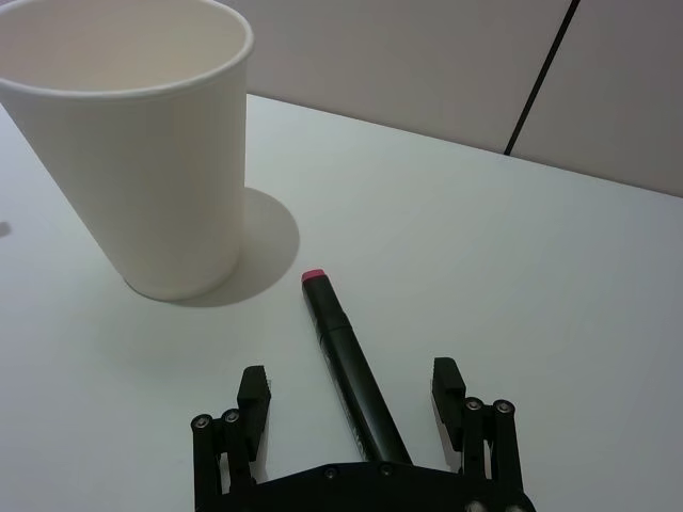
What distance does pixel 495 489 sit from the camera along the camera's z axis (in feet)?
0.35

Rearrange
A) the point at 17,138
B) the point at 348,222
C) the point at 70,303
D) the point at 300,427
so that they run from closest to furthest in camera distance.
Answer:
the point at 300,427, the point at 70,303, the point at 348,222, the point at 17,138

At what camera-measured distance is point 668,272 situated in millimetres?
256

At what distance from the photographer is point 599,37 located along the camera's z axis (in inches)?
10.08

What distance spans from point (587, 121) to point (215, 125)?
0.27 m

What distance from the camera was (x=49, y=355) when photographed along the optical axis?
200 millimetres

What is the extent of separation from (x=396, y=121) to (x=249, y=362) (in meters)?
0.23

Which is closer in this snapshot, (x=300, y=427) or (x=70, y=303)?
(x=300, y=427)

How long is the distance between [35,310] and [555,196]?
0.33 meters

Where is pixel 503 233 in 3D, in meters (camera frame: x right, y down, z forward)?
(0.105, -0.015, 0.269)

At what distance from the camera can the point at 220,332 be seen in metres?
0.21

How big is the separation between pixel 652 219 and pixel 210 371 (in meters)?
0.30

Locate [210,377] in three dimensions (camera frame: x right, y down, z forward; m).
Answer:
(-0.061, 0.057, 0.198)

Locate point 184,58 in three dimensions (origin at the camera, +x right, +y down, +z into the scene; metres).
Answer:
(-0.069, -0.088, 0.185)

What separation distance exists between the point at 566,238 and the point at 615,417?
0.379ft

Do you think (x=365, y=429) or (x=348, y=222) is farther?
(x=348, y=222)

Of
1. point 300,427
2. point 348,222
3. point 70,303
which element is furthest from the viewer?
point 348,222

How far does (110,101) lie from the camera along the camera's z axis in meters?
0.12

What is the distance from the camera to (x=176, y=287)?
0.21 metres

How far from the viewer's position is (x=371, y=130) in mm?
329

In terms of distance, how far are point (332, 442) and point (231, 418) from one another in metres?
0.06

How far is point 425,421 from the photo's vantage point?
0.19m

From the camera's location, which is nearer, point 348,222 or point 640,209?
point 348,222
